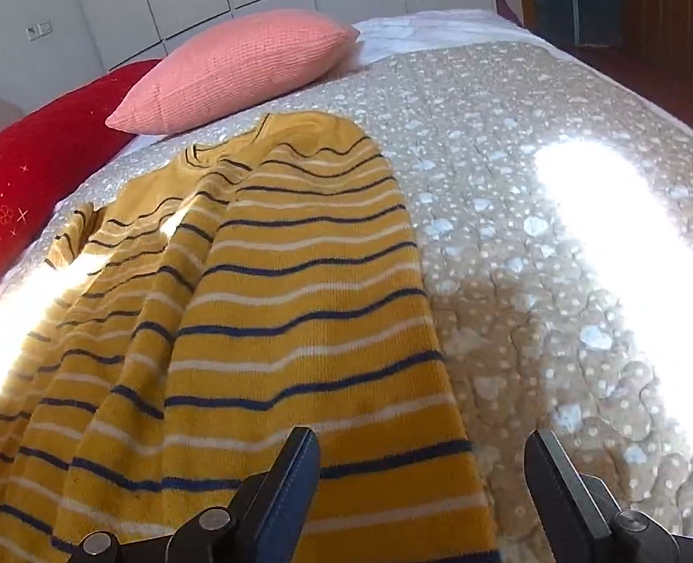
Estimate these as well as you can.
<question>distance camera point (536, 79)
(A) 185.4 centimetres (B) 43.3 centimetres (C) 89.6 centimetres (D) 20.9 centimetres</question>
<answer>(B)</answer>
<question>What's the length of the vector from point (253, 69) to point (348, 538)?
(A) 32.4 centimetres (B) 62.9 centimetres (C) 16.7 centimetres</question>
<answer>(B)</answer>
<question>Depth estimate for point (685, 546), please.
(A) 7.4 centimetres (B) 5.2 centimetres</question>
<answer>(B)</answer>
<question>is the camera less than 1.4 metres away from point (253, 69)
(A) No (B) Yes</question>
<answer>(B)</answer>
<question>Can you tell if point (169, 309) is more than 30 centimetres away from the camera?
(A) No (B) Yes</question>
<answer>(A)</answer>
